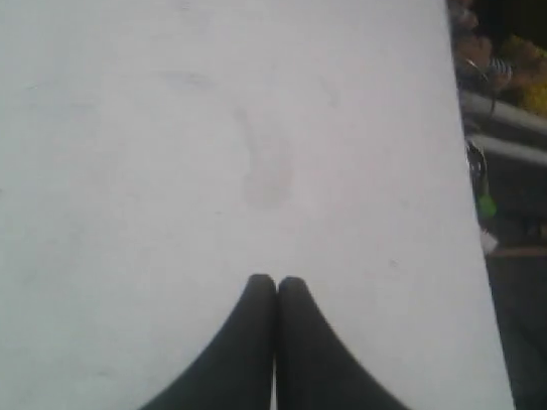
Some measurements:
(1) Please report the distance between the lens and the surface at 101,131. (Unit: mm) Say it as you would aloud.
Solution: Two hundred thirty-two millimetres
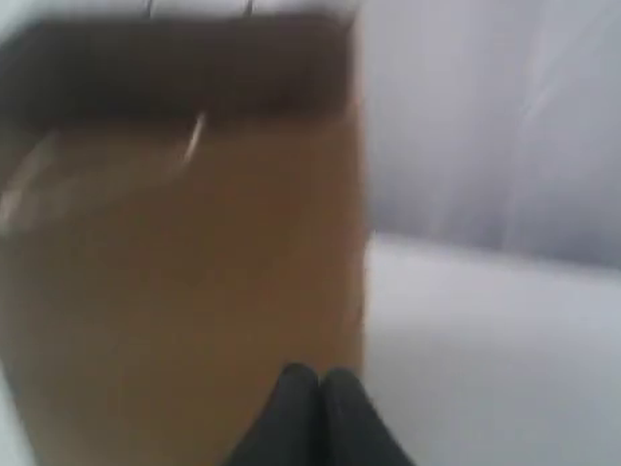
(2) Please report the distance between the lens and the surface at 403,333. (Unit: mm) Say it as you would aloud.
Solution: Six hundred twelve millimetres
